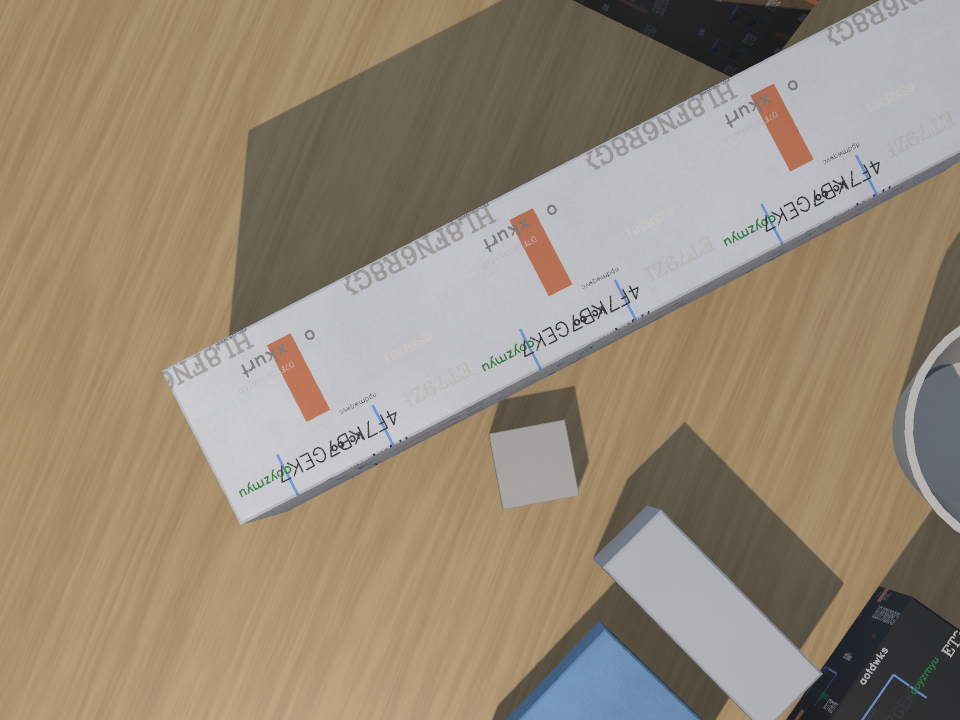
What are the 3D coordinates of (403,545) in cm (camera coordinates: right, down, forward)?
(-3.0, 7.3, 91.9)

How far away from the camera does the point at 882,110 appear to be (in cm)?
74.3

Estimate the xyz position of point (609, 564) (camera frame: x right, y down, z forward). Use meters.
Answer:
(0.047, 0.074, 0.846)

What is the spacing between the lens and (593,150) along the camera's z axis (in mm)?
742

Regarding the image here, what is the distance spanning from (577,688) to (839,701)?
0.098m

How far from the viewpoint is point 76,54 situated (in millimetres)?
927

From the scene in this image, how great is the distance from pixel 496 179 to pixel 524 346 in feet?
0.650

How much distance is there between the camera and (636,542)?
0.846m

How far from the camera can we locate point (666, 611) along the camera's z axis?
0.845 meters

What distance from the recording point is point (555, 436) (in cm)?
89.1

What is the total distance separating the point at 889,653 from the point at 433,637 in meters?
0.182

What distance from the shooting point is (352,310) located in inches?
29.12

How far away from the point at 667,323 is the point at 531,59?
0.118 meters

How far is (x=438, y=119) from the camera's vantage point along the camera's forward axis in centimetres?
92.6

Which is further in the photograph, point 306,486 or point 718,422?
point 718,422

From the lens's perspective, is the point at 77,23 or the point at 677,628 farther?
the point at 77,23

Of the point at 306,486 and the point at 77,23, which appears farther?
the point at 77,23
